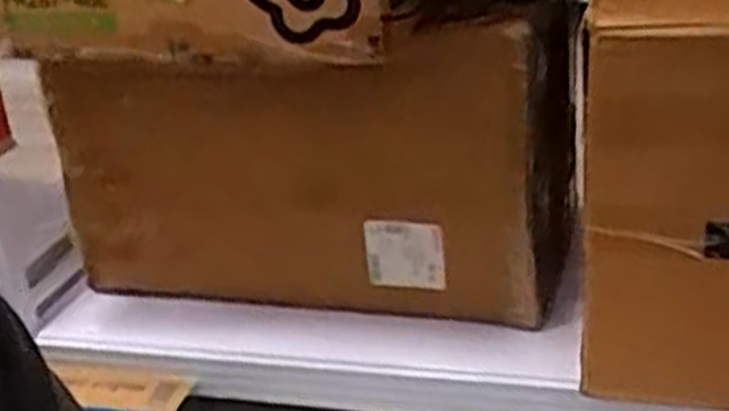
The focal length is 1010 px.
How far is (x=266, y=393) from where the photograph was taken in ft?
3.336

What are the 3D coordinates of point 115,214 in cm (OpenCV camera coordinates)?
(-27.0, 1.0, 111.3)

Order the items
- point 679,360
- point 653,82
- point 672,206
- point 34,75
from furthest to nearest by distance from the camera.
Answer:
point 34,75 > point 679,360 > point 672,206 > point 653,82

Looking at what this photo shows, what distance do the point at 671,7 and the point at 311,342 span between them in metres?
0.493

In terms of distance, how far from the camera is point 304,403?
1.021m

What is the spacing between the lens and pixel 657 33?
747 millimetres

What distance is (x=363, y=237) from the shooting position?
104.8 centimetres

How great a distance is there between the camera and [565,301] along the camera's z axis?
1.091m

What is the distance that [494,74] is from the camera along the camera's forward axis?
0.920 meters

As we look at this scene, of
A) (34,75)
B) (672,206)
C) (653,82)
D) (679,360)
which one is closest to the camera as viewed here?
(653,82)

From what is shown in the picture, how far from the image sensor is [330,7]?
0.841m

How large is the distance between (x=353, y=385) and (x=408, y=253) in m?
0.143

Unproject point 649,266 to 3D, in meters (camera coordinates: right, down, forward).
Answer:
(0.247, 0.053, 0.867)

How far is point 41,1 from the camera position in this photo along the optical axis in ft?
3.012

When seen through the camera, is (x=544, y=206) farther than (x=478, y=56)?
Yes

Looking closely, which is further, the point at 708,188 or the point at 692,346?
the point at 692,346

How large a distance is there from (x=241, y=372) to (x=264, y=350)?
1.28 inches

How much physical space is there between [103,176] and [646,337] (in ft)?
1.924

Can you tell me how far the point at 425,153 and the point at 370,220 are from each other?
8.9 cm

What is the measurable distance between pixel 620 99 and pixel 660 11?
0.237 ft

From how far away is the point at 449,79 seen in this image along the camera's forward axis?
0.955 metres

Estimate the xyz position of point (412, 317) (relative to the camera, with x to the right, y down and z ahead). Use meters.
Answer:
(0.051, 0.119, 1.066)

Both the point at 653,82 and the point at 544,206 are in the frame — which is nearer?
the point at 653,82
